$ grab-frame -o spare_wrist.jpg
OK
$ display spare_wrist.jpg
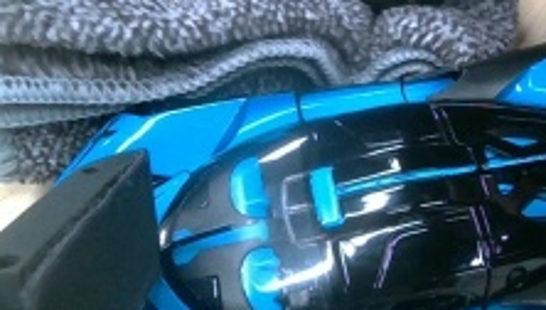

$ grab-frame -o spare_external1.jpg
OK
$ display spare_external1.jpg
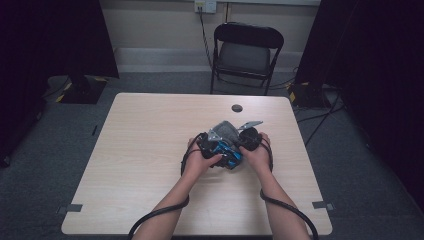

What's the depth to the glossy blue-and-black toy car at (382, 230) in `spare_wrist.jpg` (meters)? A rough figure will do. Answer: 0.09
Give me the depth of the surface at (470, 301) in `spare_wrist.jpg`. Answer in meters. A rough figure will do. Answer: 0.09
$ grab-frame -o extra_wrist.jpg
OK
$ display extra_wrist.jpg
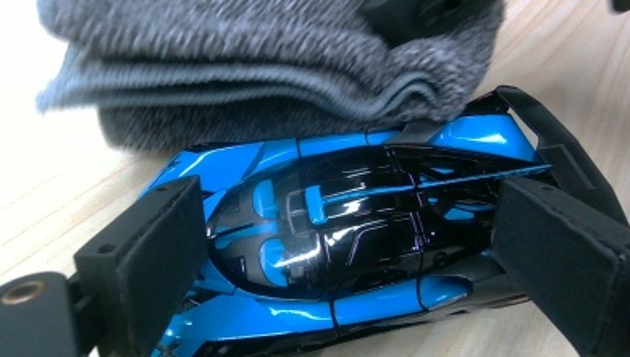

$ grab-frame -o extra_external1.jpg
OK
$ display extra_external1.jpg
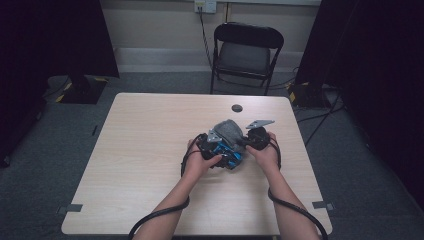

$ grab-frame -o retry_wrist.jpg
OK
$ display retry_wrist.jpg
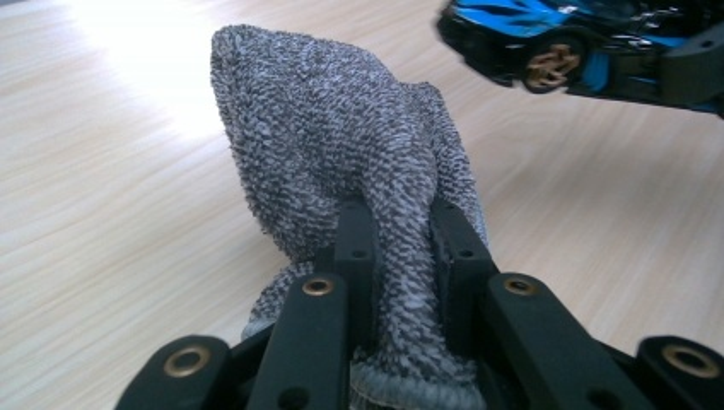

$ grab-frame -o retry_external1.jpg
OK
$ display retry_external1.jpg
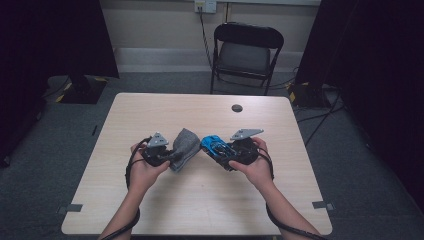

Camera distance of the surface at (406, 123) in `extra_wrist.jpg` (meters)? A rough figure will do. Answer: 0.12
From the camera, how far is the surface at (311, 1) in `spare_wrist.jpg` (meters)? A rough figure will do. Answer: 0.12
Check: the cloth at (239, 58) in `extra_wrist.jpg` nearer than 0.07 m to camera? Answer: no
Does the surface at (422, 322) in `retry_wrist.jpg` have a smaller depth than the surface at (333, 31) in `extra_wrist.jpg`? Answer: yes
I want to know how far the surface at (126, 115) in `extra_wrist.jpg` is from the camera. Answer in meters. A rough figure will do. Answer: 0.11
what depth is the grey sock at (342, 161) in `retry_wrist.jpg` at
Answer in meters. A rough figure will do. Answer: 0.10
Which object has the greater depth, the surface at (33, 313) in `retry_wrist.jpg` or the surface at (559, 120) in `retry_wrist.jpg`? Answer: surface at (559, 120) in `retry_wrist.jpg`
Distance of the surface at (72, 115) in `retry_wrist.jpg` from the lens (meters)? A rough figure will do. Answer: 0.23
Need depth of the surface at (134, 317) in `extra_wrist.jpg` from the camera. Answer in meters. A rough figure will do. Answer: 0.06
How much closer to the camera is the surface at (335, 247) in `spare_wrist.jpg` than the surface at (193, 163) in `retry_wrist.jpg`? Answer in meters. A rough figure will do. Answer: 0.12
